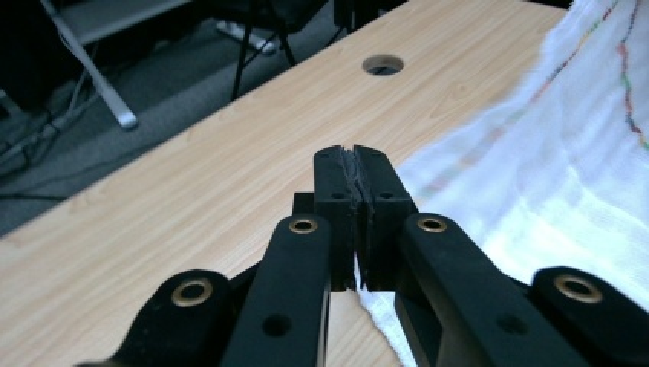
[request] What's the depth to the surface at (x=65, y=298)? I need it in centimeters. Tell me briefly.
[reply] The depth of the surface at (x=65, y=298) is 23.5 cm.
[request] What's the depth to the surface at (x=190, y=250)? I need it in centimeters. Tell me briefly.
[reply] The depth of the surface at (x=190, y=250) is 25.4 cm.
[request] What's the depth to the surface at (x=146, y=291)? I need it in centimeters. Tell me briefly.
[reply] The depth of the surface at (x=146, y=291) is 23.4 cm.
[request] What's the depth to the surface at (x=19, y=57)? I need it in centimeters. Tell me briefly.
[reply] The depth of the surface at (x=19, y=57) is 147.4 cm.
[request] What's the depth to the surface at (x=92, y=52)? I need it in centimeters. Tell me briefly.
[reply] The depth of the surface at (x=92, y=52) is 160.5 cm.
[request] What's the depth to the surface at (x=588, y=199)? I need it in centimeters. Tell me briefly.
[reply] The depth of the surface at (x=588, y=199) is 25.0 cm.
